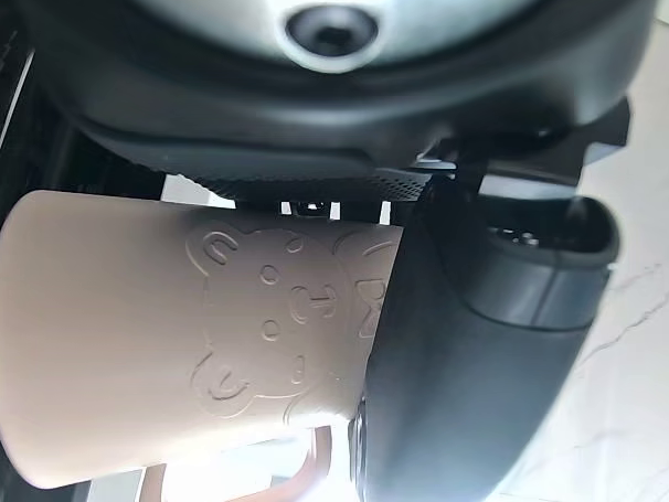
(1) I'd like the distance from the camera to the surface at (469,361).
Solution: It's roughly 7.1 centimeters from the lens.
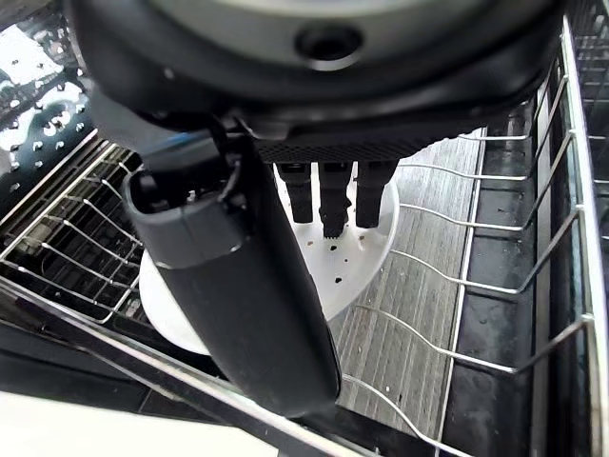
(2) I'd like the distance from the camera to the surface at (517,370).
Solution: It's roughly 16.0 centimeters from the lens.
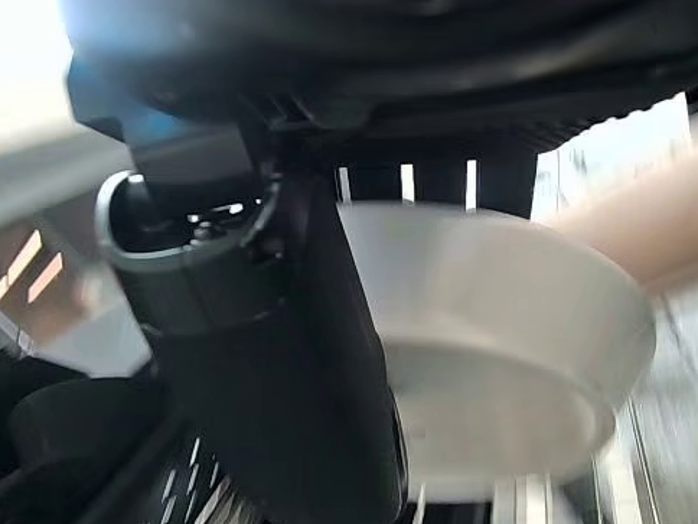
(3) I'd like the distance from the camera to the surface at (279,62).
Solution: It's roughly 5.1 centimeters from the lens.
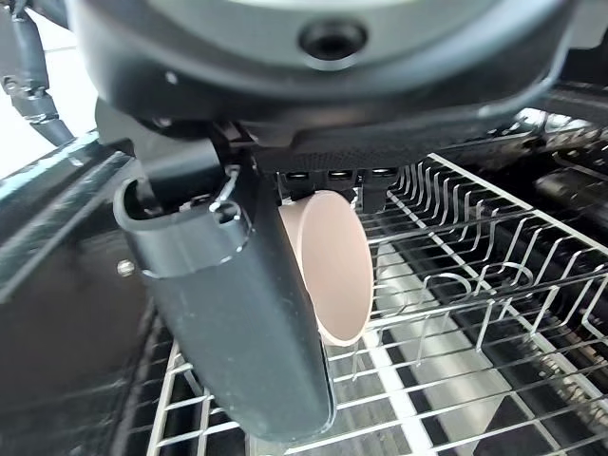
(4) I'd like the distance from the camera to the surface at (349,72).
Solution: It's roughly 4.8 centimeters from the lens.
